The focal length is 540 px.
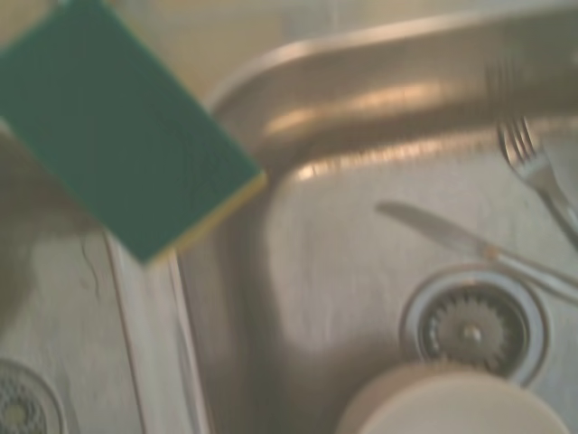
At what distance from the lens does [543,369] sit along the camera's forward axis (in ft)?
1.497

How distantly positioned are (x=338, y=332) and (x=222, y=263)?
11.1 centimetres

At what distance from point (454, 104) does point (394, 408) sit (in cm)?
24.2

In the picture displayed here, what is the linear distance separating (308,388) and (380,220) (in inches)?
5.97

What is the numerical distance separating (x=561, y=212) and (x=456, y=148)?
0.337ft

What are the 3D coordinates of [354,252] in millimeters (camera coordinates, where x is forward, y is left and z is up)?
(449, -48, -27)

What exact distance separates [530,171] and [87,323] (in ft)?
1.264

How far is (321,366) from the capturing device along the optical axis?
0.450 metres

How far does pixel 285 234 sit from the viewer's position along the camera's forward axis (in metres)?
0.447

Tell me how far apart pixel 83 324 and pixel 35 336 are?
39 mm

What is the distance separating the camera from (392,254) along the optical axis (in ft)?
1.477

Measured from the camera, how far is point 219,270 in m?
0.441

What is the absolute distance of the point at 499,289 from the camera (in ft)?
1.488

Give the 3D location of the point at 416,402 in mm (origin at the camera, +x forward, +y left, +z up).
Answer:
(357, -79, -120)

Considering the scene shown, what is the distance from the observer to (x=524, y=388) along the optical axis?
456 mm

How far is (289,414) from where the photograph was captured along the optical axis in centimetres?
45.0

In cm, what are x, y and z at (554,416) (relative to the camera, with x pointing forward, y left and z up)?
(36.2, -17.1, -13.0)

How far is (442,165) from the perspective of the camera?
1.477 ft
